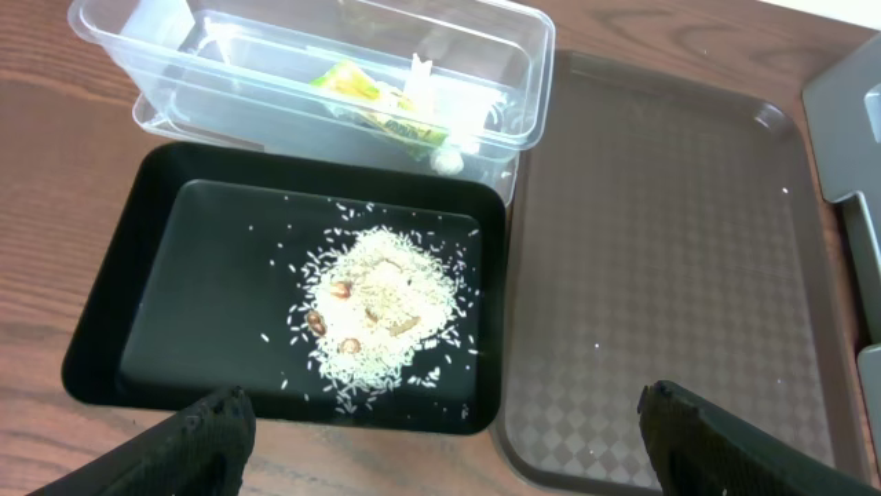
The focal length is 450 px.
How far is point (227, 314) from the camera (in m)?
0.33
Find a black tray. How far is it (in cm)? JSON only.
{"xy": [230, 208], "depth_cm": 35.7}
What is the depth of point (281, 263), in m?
0.35
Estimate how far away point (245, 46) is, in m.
0.42
